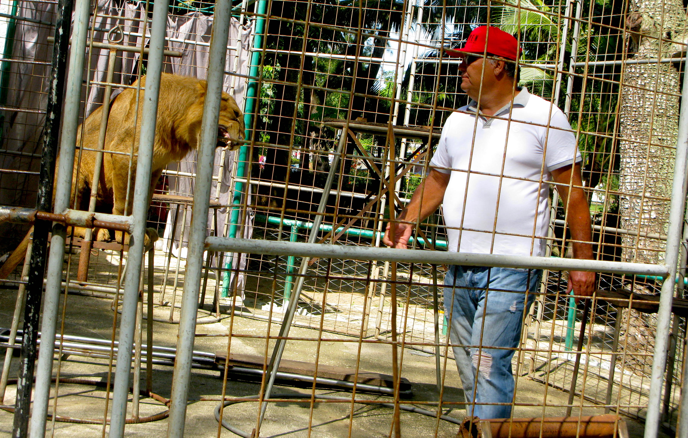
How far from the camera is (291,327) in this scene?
221 inches

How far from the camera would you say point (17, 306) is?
2646 millimetres

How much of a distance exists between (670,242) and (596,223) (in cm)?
646

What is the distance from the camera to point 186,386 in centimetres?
177

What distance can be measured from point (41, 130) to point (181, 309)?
19.8ft

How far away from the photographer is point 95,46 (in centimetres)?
270

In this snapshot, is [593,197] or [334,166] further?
[593,197]

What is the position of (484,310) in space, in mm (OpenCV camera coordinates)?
(616, 402, 2311)

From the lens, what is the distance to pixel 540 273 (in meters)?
2.60

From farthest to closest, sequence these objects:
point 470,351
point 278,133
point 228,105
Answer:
1. point 278,133
2. point 228,105
3. point 470,351

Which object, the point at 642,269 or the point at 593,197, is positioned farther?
the point at 593,197

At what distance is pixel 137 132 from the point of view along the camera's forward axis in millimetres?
4430

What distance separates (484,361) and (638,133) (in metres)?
4.92

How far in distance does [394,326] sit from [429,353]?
309 cm

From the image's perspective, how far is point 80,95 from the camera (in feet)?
5.91

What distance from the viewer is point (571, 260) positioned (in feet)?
7.32

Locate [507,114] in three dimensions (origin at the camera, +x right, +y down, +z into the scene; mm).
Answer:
(838, -538, 2711)

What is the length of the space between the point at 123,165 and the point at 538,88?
13211 mm

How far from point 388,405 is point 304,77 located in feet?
33.1

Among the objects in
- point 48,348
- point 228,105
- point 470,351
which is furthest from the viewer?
point 228,105

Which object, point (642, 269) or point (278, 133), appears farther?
point (278, 133)

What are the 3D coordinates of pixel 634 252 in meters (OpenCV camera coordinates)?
(3.13, 0.36, 5.69)

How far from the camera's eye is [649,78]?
244 inches
